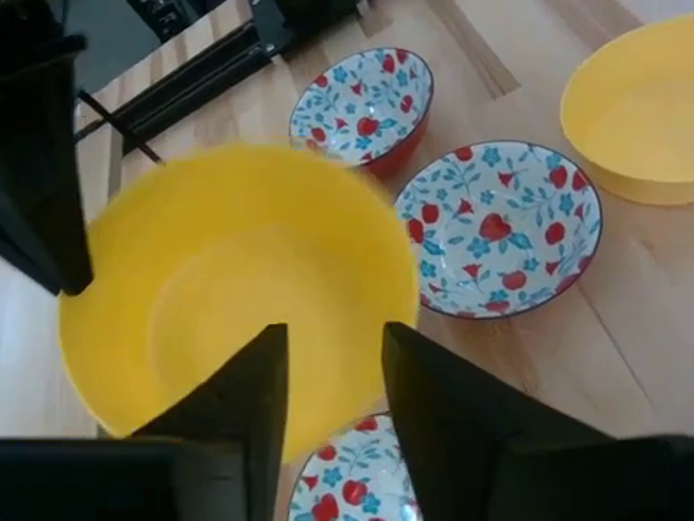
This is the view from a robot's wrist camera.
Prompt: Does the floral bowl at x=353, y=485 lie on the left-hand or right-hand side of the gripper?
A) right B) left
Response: A

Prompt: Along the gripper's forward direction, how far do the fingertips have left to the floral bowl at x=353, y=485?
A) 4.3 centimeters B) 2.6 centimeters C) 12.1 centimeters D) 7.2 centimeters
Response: C

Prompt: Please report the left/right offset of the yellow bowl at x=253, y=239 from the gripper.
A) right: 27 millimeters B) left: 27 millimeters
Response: B

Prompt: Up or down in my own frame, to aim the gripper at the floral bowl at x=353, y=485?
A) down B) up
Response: A

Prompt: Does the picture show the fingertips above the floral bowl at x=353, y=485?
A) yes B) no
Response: A

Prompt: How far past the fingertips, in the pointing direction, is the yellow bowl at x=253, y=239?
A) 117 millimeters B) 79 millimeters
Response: B

